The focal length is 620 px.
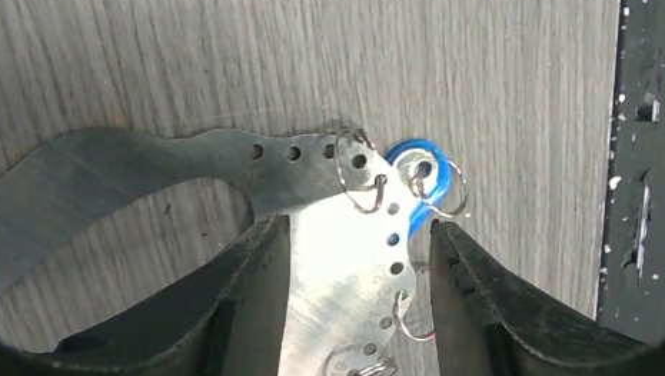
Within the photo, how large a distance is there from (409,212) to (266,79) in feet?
0.190

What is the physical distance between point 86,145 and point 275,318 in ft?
0.190

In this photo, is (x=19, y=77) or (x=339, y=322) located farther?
(x=339, y=322)

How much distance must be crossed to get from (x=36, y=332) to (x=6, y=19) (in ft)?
0.244

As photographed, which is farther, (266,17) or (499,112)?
(499,112)

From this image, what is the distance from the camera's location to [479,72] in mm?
174

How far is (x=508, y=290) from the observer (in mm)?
95

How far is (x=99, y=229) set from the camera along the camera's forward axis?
15.0cm

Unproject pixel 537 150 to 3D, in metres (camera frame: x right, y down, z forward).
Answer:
(0.065, -0.012, 0.193)

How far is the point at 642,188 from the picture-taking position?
21.9cm

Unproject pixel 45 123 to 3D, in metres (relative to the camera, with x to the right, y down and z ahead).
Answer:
(-0.062, -0.014, 0.137)

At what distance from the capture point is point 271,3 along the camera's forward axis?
0.145 meters

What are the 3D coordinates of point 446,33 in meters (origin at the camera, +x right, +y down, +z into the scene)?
(0.031, -0.042, 0.165)

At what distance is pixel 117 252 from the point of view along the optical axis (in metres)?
0.154

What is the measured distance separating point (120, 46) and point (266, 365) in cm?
7.5

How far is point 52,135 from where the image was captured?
0.138 m

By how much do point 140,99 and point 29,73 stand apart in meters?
0.023

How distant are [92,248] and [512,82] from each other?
0.403 ft

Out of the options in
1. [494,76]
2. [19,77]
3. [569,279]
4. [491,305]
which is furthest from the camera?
[569,279]

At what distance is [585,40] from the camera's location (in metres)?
0.184

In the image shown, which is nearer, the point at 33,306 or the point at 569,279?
the point at 33,306

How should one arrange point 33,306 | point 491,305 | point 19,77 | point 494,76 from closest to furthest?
point 491,305 → point 19,77 → point 33,306 → point 494,76

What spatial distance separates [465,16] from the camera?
0.542 feet
